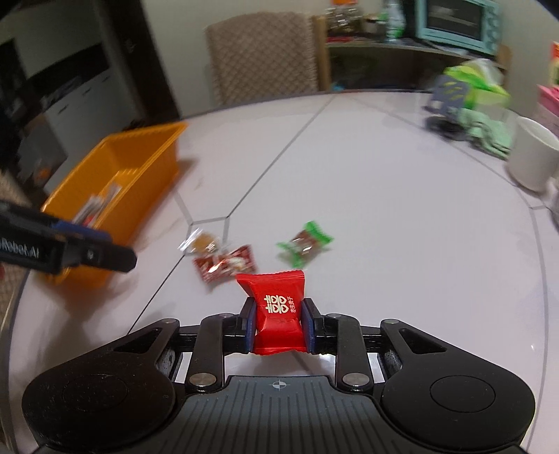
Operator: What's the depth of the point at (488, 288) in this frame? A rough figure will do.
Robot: around 183 millimetres
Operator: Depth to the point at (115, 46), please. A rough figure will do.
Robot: around 1839 millimetres
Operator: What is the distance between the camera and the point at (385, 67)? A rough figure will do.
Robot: around 1039 millimetres
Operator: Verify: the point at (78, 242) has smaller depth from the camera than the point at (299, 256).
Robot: yes
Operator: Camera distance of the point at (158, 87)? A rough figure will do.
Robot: around 2358 millimetres
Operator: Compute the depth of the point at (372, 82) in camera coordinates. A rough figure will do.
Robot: around 1088 millimetres
